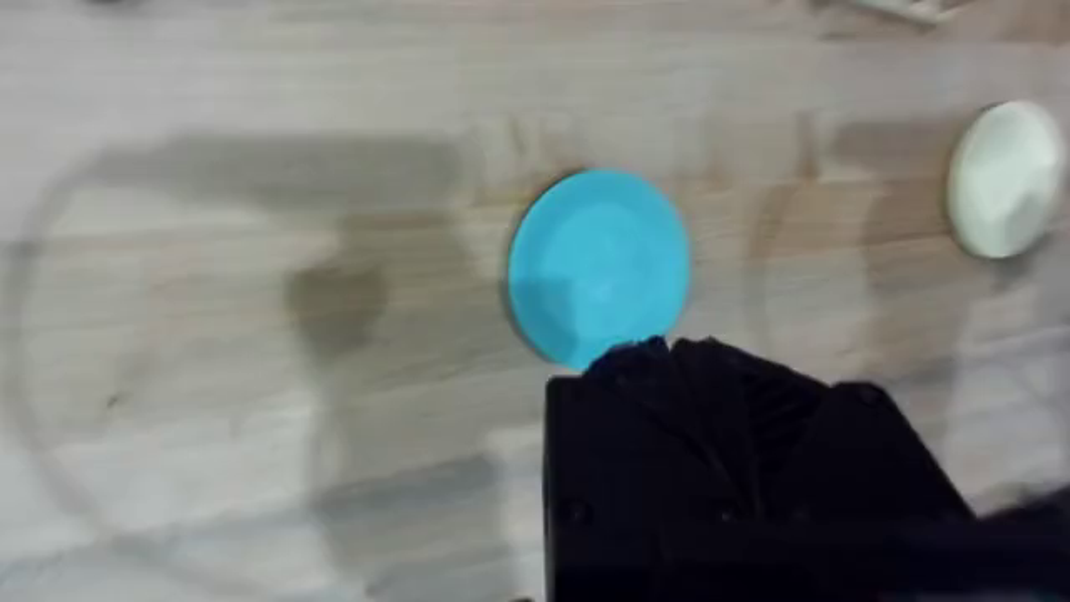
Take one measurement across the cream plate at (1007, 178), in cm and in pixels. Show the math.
True span ~ 11.6 cm
Edge pixels: (989, 257), (1021, 100)
Span in the image = sqrt((1021 - 989)**2 + (257 - 100)**2) = 160 px
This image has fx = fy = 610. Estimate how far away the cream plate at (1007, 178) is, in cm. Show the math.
Distance from the camera = focal length * true span / span in the image = 610 * 11.6 / 160 = 44.2 cm
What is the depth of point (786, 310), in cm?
41.1
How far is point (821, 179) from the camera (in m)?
0.41
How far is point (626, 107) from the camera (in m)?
0.35
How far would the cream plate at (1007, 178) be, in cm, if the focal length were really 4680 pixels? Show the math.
Distance from the camera = focal length * true span / span in the image = 4680 * 11.6 / 160 = 339.3 cm
